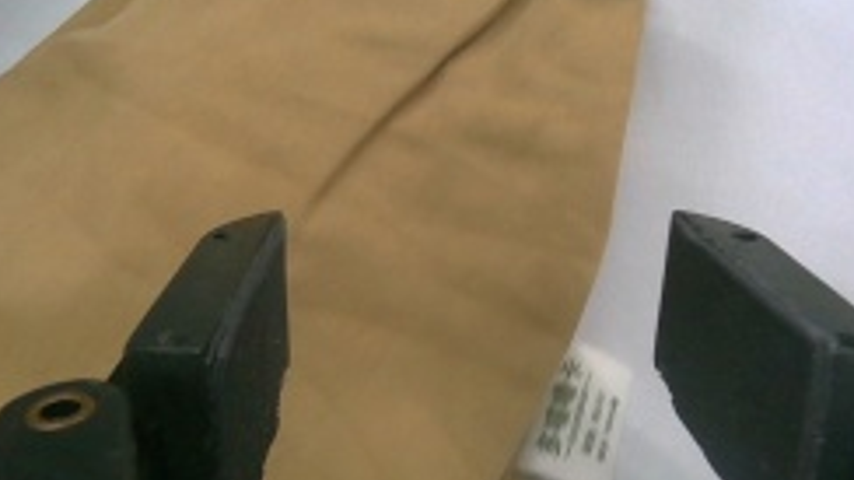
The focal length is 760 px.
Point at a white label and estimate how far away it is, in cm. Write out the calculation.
Position in the image: (579, 425)
Edges: (550, 407), (621, 438)
Span in the image = √((621 − 550)² + (438 − 407)²) = 77 px
Actual span ≈ 1.4 cm
Distance from the camera = focal length × actual span / span in the image = 760 × 1.4 / 77 = 13.8 cm
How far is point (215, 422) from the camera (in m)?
0.06
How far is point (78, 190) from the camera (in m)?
0.16
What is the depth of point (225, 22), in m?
0.17
